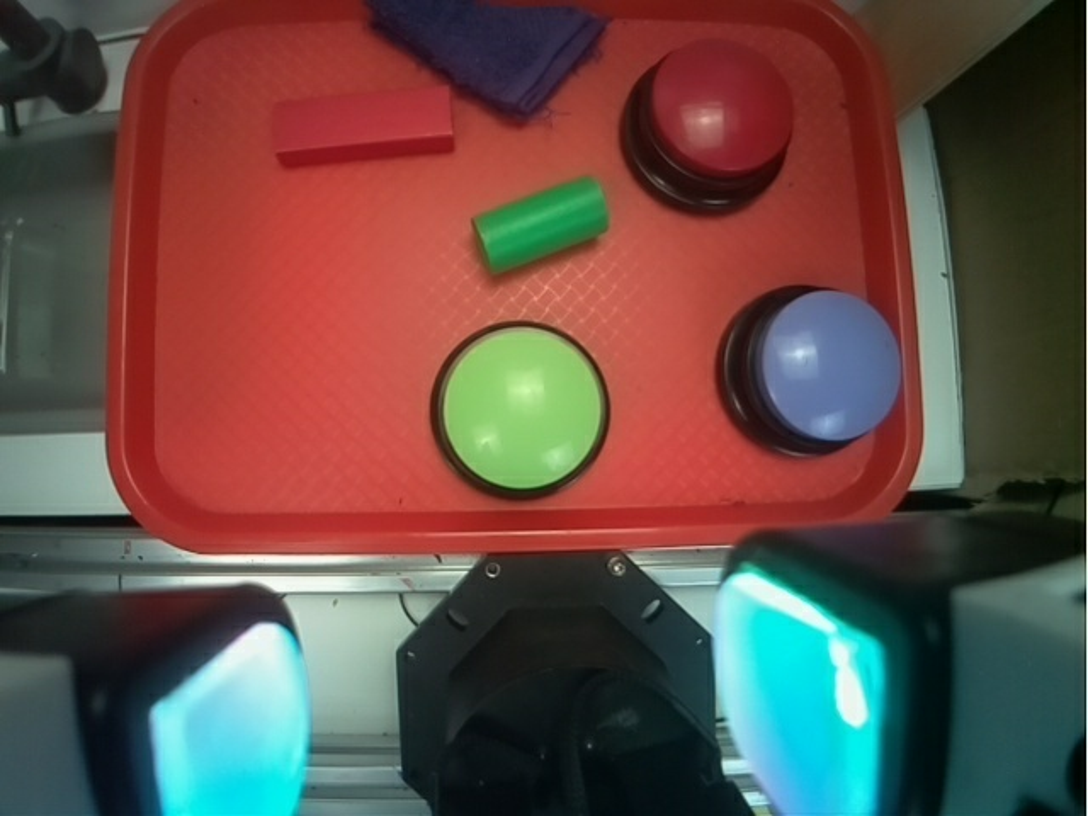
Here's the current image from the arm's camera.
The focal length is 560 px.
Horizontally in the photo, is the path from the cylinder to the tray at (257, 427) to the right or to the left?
left
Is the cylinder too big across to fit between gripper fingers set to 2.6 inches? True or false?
false
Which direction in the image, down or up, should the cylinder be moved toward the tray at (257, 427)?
down
